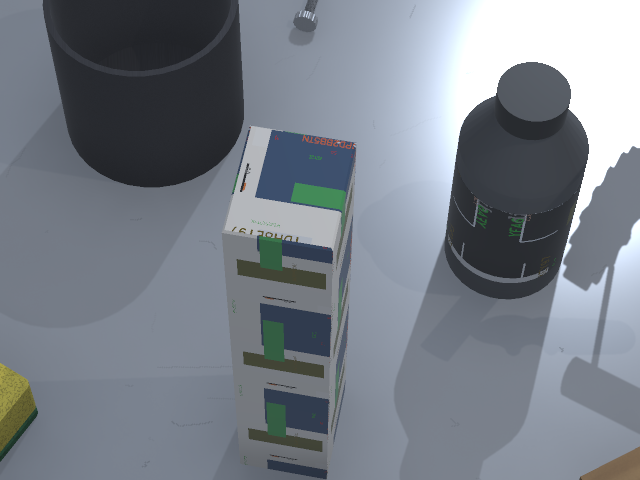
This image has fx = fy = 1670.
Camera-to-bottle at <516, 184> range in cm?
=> 69.0 centimetres
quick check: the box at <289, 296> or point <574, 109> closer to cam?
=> The box at <289, 296>
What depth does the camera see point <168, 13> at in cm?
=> 81.5 centimetres
